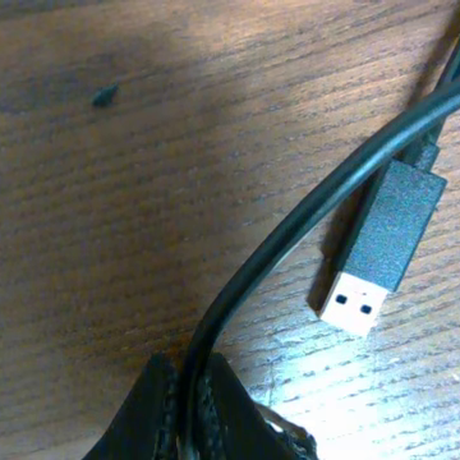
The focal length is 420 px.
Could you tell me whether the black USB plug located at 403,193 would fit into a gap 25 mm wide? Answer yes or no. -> Yes
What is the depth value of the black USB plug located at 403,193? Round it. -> Estimated at 9 cm.
